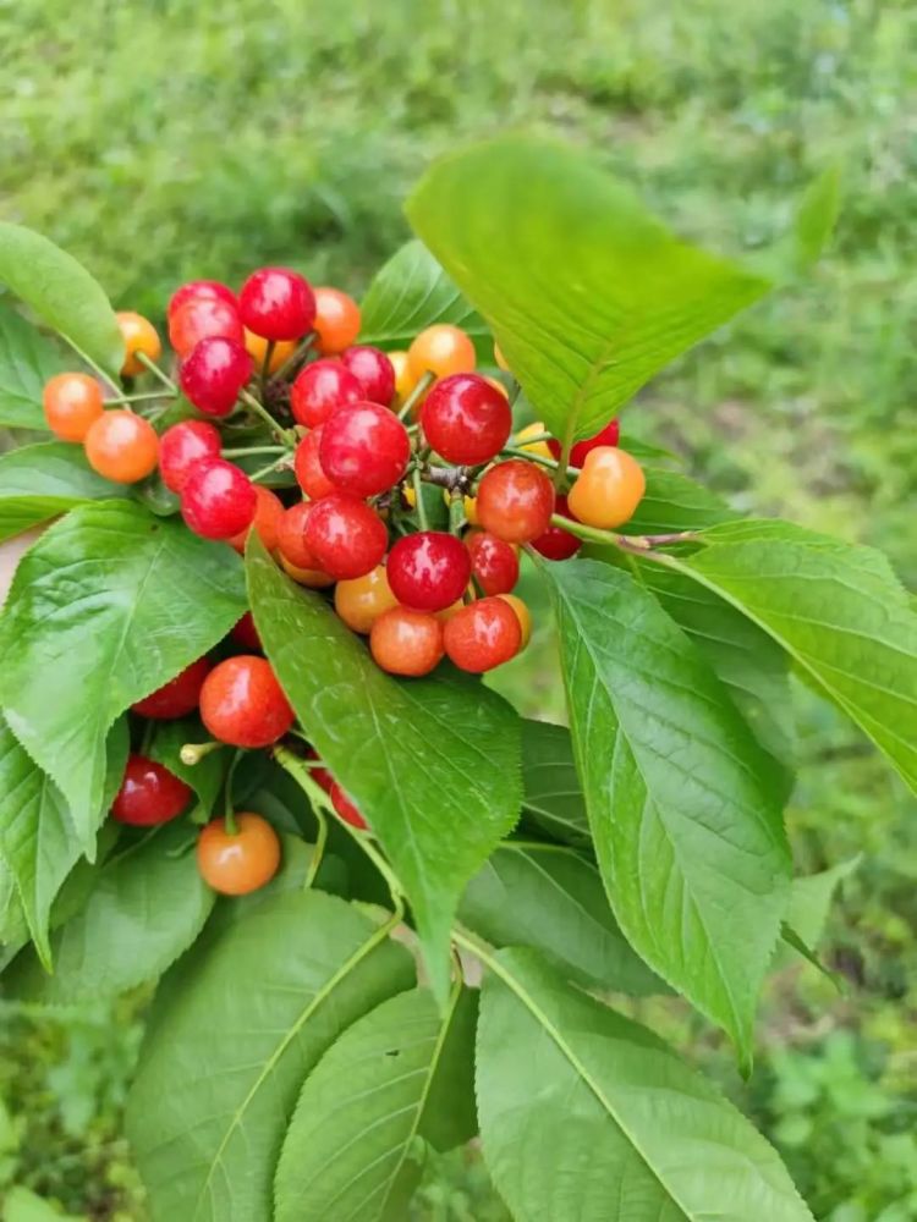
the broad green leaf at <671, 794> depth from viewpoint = 366mm
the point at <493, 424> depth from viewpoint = 346mm
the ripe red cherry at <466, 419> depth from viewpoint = 346mm
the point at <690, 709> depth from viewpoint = 370mm
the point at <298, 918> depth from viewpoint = 419mm
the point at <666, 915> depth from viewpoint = 359mm
